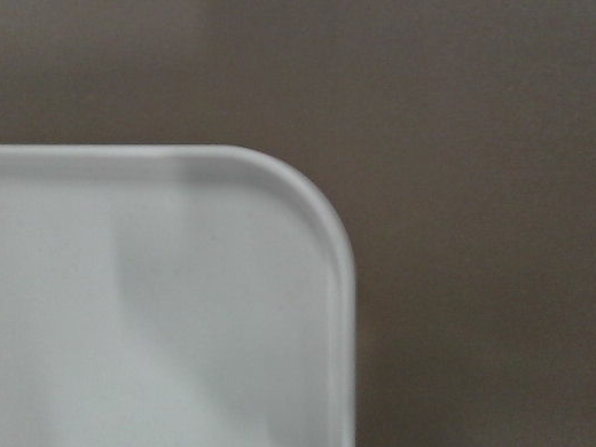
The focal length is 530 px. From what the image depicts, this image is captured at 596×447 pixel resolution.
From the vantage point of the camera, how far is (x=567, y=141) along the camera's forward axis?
0.175 m

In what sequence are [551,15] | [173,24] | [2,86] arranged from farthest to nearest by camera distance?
1. [2,86]
2. [173,24]
3. [551,15]

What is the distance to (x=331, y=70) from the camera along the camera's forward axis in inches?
7.75

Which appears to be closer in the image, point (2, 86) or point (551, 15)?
point (551, 15)

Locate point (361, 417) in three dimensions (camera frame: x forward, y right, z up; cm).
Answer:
(21.4, 2.6, -7.8)

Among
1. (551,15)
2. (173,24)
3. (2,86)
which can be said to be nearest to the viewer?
(551,15)

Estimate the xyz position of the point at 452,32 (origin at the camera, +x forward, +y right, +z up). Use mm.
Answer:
(181, 53, 66)

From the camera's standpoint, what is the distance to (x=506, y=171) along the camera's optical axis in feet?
0.600

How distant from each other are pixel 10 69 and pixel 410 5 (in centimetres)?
18.3

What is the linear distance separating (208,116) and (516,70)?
11.7cm

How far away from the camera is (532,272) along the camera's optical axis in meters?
0.185

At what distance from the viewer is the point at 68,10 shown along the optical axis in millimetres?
230

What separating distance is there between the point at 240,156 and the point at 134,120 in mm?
52

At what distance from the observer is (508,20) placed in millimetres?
175

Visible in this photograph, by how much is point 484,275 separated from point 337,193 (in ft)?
0.202

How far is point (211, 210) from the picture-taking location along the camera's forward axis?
0.745ft

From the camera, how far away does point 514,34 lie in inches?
6.90

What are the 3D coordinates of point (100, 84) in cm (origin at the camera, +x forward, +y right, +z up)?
(23.1, -8.6, 6.1)

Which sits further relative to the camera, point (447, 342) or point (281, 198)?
point (281, 198)

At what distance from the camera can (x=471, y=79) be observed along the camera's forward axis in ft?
0.596

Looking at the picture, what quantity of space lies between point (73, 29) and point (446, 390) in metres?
0.216

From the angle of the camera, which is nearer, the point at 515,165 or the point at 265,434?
the point at 515,165

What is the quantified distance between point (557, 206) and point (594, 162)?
18 millimetres
